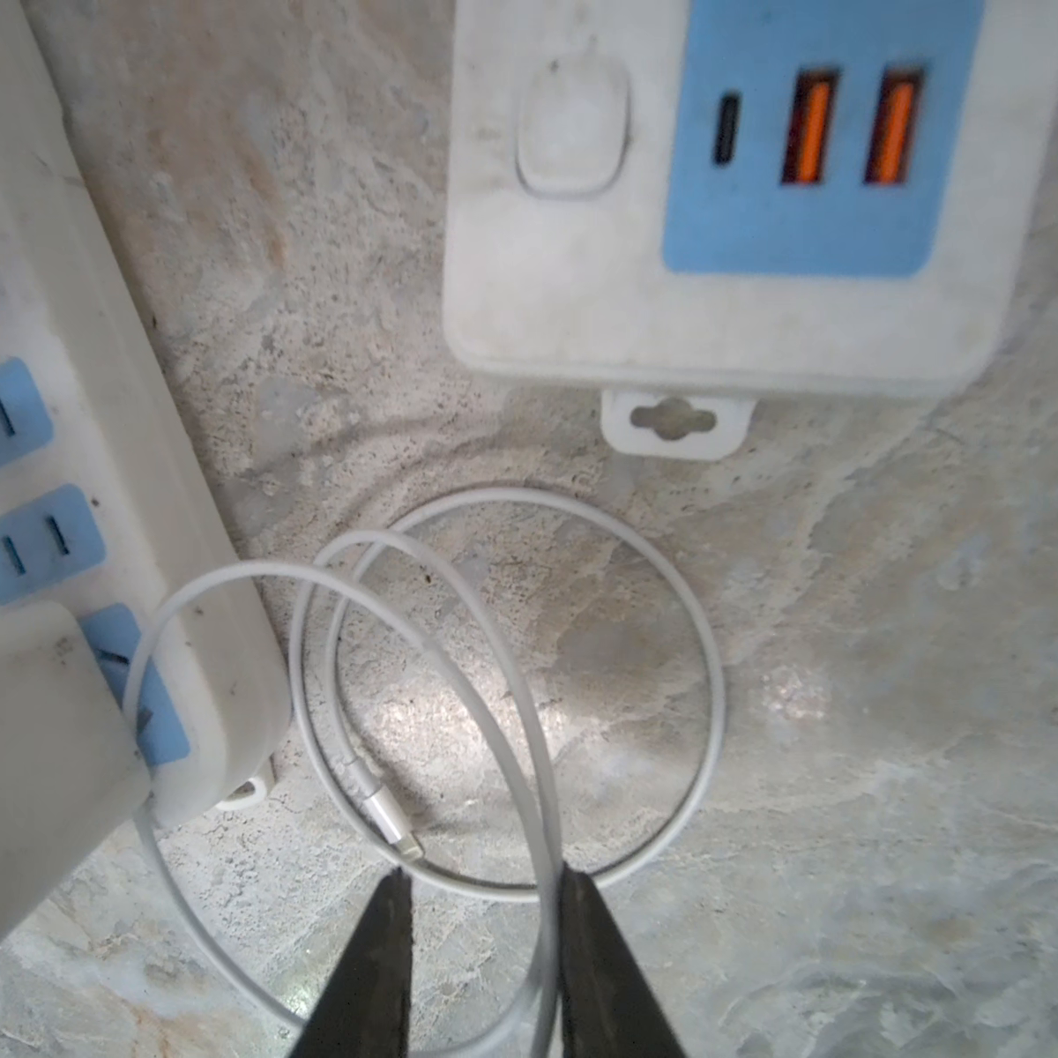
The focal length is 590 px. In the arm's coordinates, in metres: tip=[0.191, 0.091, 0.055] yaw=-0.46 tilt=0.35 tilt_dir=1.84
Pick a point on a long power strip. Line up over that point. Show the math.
Long power strip: pixel (34, 424)
Spot straight below the gripper: (540, 745)
Gap right in the picture ≈ -0.099 m
Gap up in the picture ≈ 0.070 m
Picture right, in the arm's axes = (cos(yaw), sin(yaw)) = (cos(-0.46), sin(-0.46)) = (0.896, -0.444)
Picture up, in the arm's axes = (-sin(yaw), cos(yaw)) = (0.444, 0.896)
Move = gap right × picture right + gap up × picture up = -0.099 × (0.896, -0.444) + 0.070 × (0.444, 0.896) = (-0.058, 0.107) m
Goal = tip + move = (0.191, 0.091) + (-0.058, 0.107) = (0.133, 0.198) m
Distance to move = √((-0.058)² + 0.107²) = 0.122 m
Lined up before the move (within 0.02 m)? 0.122 ≥ 0.02, so no
